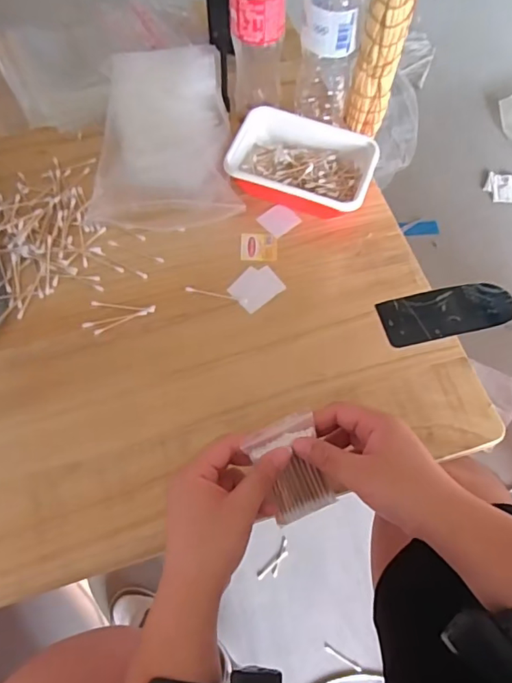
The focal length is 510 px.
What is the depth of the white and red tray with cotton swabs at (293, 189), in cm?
61.5
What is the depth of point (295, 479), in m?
0.423
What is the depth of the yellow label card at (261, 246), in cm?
59.8
